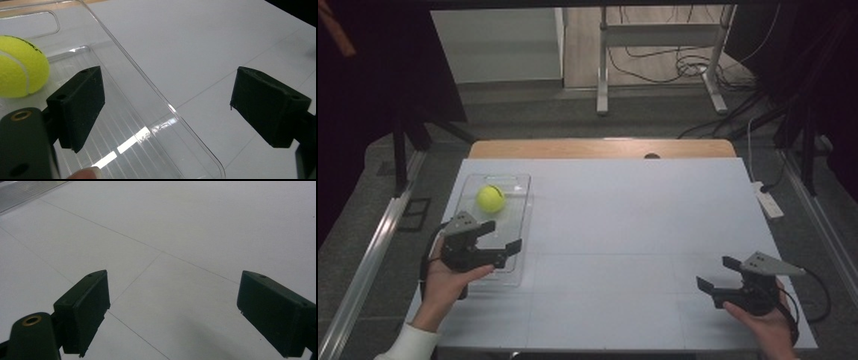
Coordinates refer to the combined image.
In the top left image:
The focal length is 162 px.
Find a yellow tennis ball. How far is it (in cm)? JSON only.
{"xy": [20, 67], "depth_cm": 16.2}
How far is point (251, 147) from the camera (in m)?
0.207
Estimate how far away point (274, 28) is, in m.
0.424
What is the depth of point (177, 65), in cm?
27.4
